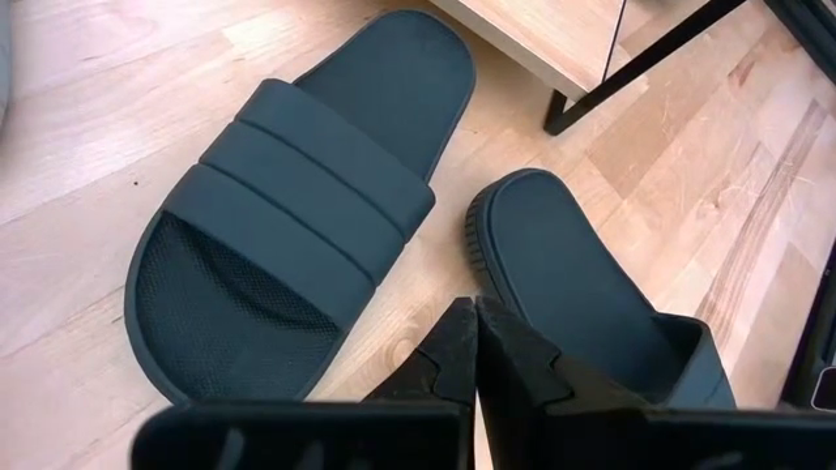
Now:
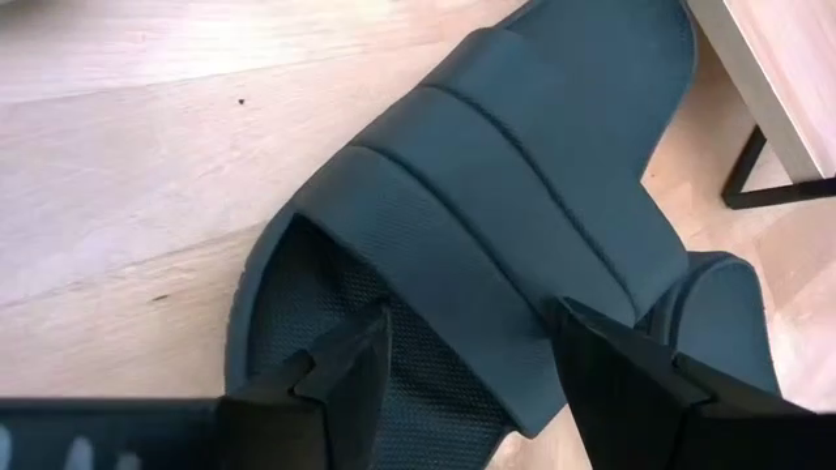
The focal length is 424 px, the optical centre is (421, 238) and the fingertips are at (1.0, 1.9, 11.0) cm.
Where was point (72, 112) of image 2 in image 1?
[25, 225]
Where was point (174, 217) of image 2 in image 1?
[110, 269]
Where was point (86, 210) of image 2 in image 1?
[51, 280]
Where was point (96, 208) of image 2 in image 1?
[57, 277]
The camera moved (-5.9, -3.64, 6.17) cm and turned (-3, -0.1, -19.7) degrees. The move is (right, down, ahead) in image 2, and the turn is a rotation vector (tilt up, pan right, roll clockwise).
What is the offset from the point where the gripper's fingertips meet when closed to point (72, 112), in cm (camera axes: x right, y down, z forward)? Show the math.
Match in image 1: (25, 225)
Lens distortion: small
Without the rotation = (25, 225) rotated by (3, 0.1, 19.7) degrees = (54, 69)
Shift in y = 69 − 112 = -43 px
Pixels from centre = 69 − 238 = -169 px
Depth = (focal length × move down − pixels from centre × move ahead) / shift = (424 × (-3.64) − (-169) × 6.17) / (-43) = (-1543.36 − (-1042.73)) / (-43) = -500.63 / (-43) = 11.6 cm
Right of the camera ≈ -9.7 cm
Down from the camera ≈ -3.5 cm
From the fingertips = (right, down, depth) − fingertips = (-9.7, -3.5, 11.6) − (1.0, 1.9, 11.0) = (-10.7, -5.4, 0.6) cm
Between the fingers? no
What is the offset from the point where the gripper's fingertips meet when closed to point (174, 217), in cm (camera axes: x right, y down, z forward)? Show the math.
Match in image 1: (110, 269)
Lens distortion: small
Without the rotation = (110, 269) rotated by (3, 0.1, 19.7) degrees = (121, 140)
Shift in y = 140 − 217 = -77 px
Pixels from centre = 140 − 238 = -98 px
Depth = (focal length × move down − pixels from centre × move ahead) / shift = (424 × (-3.64) − (-98) × 6.17) / (-77) = (-1543.36 − (-604.66)) / (-77) = -938.7 / (-77) = 12.2 cm
Right of the camera = (x − centre x) × depth / focal length = (174 − 421) × 12.2 / 424 = -7.1 cm
Down from the camera = (y − centre y) × depth / focal length = (217 − 238) × 12.2 / 424 = -0.6 cm
From the fingertips = (right, down, depth) − fingertips = (-7.1, -0.6, 12.2) − (1.0, 1.9, 11.0) = (-8.1, -2.5, 1.2) cm
Between the fingers? no
